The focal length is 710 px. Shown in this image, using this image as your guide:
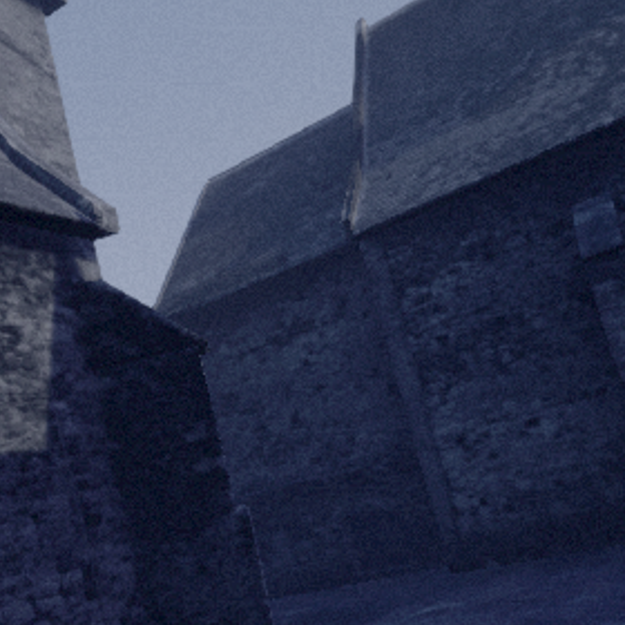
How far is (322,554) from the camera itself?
15537mm

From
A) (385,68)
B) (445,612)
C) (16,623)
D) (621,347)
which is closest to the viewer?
(16,623)

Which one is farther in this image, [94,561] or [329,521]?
[329,521]

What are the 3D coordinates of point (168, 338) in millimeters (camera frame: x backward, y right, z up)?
(-10525, -2100, -423)

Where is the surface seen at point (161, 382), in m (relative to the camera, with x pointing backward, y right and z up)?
(-10.39, -2.18, -1.07)

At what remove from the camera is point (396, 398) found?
15.0m

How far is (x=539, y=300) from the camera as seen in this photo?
42.7 feet

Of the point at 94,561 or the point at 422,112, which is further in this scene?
the point at 422,112

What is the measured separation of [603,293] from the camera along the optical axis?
1157cm

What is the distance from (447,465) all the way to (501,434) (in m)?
1.23

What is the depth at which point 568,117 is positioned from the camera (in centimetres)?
1308

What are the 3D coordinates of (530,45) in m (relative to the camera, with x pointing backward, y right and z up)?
(-15.21, 4.51, 5.42)

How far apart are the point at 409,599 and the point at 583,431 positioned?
14.0ft

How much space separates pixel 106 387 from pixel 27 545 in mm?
2591

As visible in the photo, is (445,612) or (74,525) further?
(445,612)

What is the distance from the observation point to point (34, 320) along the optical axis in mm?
9848

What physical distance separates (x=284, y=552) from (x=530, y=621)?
26.7 ft

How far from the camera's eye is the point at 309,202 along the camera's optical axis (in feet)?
57.2

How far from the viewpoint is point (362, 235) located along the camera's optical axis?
14.5 meters

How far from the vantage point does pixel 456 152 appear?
47.4ft

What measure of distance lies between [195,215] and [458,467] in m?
11.2

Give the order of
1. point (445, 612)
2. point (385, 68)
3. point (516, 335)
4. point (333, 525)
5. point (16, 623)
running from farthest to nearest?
point (385, 68), point (333, 525), point (516, 335), point (445, 612), point (16, 623)

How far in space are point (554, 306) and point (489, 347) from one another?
1.37 metres
